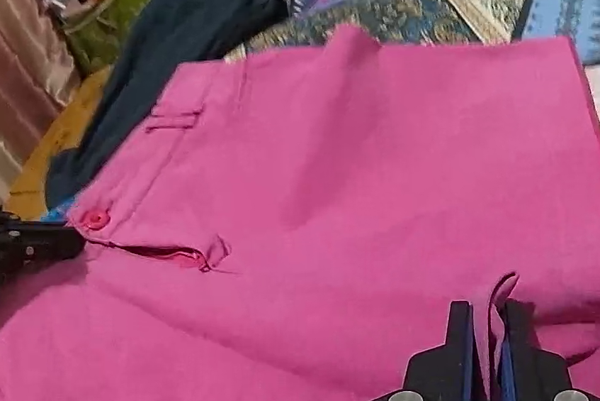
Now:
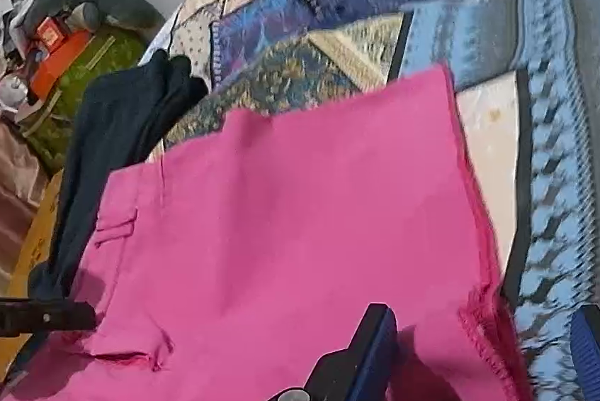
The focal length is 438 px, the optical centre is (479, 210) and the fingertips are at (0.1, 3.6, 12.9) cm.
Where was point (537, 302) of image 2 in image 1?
out of view
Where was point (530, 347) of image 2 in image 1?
out of view
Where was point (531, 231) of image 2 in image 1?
out of view
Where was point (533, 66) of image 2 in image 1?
out of view
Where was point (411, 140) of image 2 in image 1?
[541, 97]
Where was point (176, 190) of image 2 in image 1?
[255, 94]
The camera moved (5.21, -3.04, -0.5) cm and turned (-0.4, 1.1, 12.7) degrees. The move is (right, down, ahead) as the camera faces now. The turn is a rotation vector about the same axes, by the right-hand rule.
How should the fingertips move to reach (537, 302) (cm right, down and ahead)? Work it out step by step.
In image 1: out of view, so can't triangulate
Depth ≈ 15.2 cm
Right of the camera = (x - centre x) × depth / focal length = (537 - 479) × 15.2 / 438 = 2.0 cm
Down from the camera = (y - centre y) × depth / focal length = (302 - 210) × 15.2 / 438 = 3.2 cm
Offset = (right, down, depth) - fingertips = (2.0, 3.2, 15.2) - (0.1, 3.6, 12.9) = (1.9, -0.4, 2.3) cm
Between the fingers? no
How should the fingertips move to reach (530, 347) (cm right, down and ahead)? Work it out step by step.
In image 1: out of view, so can't triangulate
Depth ≈ 13.6 cm
Right of the camera ≈ 1.7 cm
Down from the camera ≈ 4.4 cm
Offset = (right, down, depth) - fingertips = (1.7, 4.4, 13.6) - (0.1, 3.6, 12.9) = (1.6, 0.8, 0.7) cm
Between the fingers? yes
